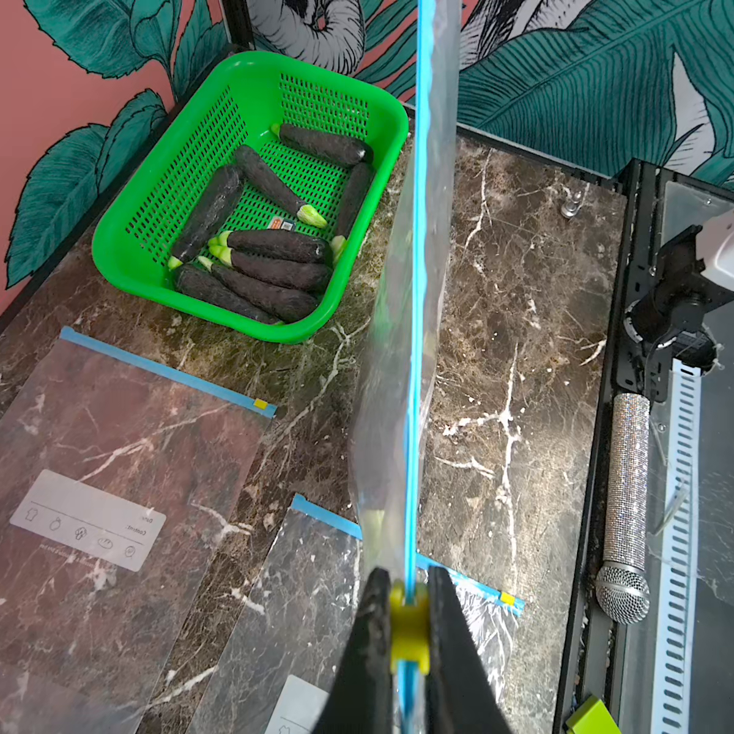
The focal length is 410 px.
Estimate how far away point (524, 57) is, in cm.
63.8
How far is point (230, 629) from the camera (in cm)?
39.9
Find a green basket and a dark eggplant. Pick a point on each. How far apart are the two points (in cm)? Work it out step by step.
Green basket: pixel (262, 87), depth: about 59.4 cm
Dark eggplant: pixel (339, 148), depth: about 59.7 cm
Offset across the image: about 13.8 cm
Depth offset = 59.7 - 59.4 = 0.3 cm
Distance = sqrt(offset across the image^2 + depth offset^2) = sqrt(13.8^2 + 0.3^2) = 13.8 cm
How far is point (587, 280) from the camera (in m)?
0.604
